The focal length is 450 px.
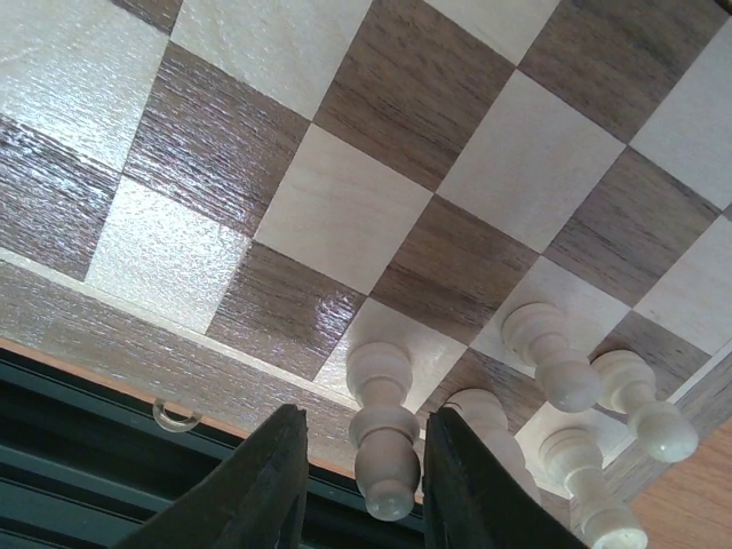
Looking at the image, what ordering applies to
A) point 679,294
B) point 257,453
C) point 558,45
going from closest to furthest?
point 257,453 < point 558,45 < point 679,294

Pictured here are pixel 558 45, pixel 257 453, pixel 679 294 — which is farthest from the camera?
pixel 679 294

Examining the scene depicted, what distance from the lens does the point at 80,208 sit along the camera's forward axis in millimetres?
98

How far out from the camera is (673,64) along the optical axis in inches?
3.52

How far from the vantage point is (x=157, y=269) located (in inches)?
4.15

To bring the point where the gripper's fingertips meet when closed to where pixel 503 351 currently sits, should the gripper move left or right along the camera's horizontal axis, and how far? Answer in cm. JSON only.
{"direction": "right", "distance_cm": 3.5}

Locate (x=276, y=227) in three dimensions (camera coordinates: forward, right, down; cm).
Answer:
(10.2, -2.1, -1.1)

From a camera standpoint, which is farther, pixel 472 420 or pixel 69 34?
pixel 472 420

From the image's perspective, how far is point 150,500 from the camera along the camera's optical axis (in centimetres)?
17.3

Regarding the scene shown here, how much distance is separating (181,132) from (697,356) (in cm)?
14.2

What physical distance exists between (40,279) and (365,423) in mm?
84

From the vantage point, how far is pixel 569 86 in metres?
0.091

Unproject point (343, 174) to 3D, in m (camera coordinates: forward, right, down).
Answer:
(0.097, -0.005, -0.021)

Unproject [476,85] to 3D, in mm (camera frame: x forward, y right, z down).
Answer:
(90, 22, -38)

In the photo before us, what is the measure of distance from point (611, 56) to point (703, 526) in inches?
8.17

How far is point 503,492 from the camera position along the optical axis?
58 mm

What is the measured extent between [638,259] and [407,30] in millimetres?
76

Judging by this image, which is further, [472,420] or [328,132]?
[472,420]

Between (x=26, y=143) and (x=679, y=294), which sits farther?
(x=679, y=294)

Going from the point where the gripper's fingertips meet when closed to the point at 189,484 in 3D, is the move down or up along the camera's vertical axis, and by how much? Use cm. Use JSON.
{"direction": "down", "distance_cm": 5.2}

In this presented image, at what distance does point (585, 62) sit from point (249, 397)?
112 millimetres

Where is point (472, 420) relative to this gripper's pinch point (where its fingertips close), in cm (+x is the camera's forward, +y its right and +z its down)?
(2.2, 2.7, 0.5)

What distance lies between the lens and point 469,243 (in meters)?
0.105

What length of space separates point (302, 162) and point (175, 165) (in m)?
0.027

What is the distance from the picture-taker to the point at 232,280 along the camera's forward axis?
10.7 centimetres

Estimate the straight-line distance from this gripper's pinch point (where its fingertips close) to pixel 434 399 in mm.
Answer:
34

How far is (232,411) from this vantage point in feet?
0.408
